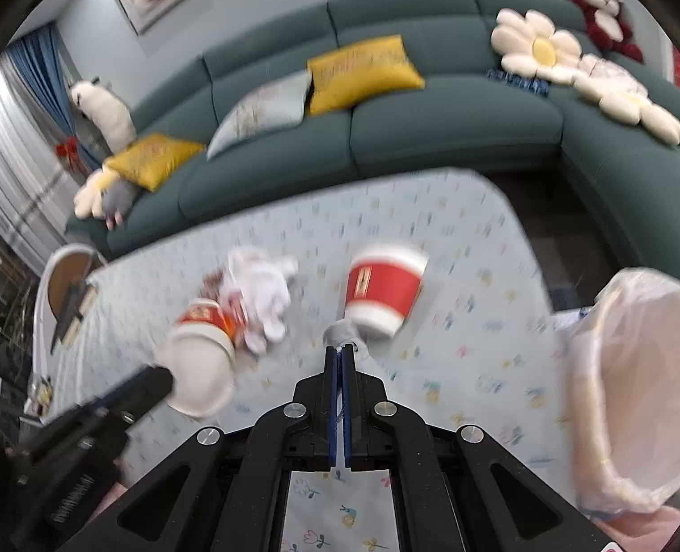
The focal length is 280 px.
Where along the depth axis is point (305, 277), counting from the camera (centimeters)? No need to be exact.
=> 35 cm from the camera.
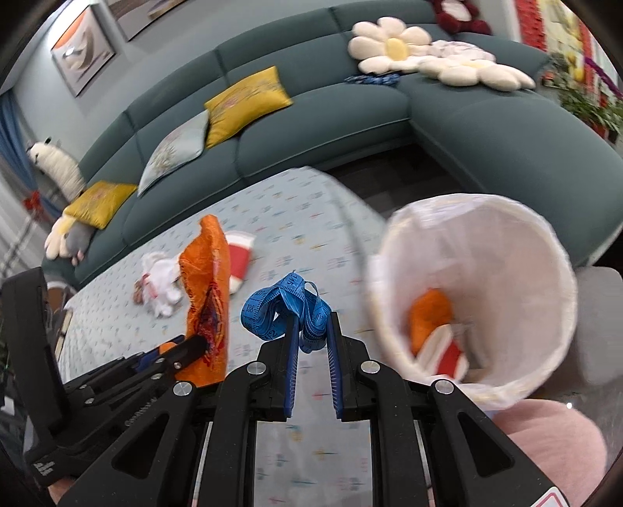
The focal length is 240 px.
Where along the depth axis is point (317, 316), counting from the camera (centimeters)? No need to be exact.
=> 12 cm from the camera.
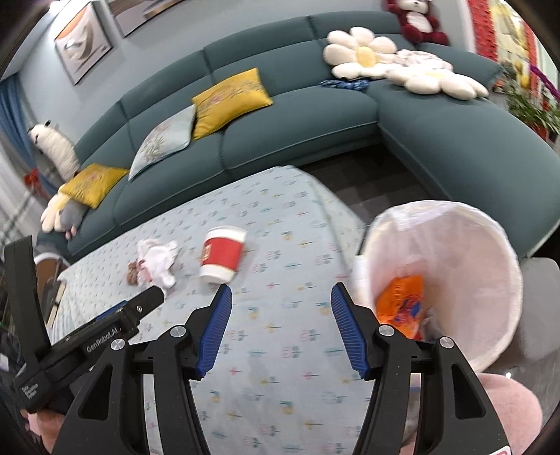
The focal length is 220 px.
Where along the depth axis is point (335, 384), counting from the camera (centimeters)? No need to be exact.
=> 20 cm from the camera.
